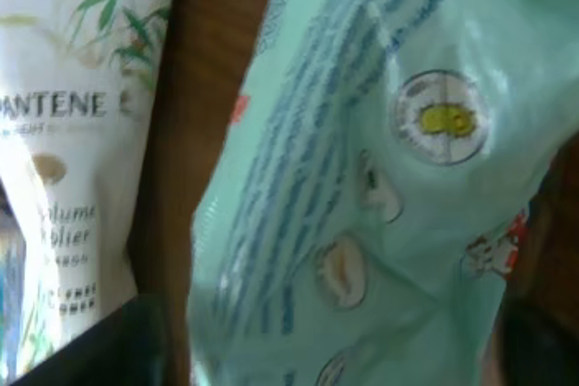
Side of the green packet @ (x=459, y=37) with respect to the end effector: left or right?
right

